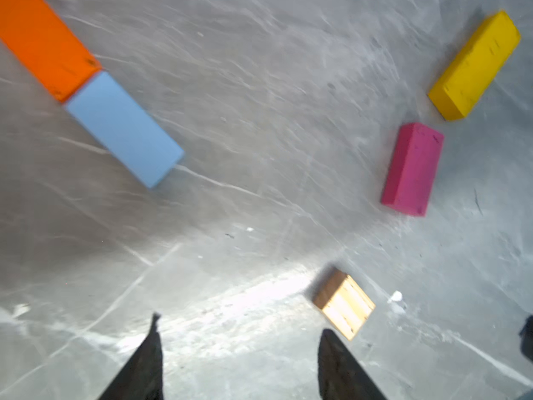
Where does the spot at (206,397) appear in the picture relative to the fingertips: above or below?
below
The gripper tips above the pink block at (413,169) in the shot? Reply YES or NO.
NO
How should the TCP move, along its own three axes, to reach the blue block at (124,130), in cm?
left by 6.6 cm, up by 4.2 cm, forward by 9.1 cm
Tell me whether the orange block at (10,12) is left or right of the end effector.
left
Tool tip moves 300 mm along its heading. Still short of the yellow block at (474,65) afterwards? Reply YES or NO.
NO
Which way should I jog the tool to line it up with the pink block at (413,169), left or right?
right
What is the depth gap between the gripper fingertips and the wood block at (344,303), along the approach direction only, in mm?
75 mm
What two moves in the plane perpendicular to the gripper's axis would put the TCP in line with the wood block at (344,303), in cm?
right by 6.7 cm, down by 6.6 cm
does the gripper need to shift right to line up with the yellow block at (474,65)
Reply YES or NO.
YES
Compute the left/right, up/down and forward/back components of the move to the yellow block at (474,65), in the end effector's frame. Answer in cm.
right by 18.1 cm, up by 6.5 cm, forward by 17.7 cm
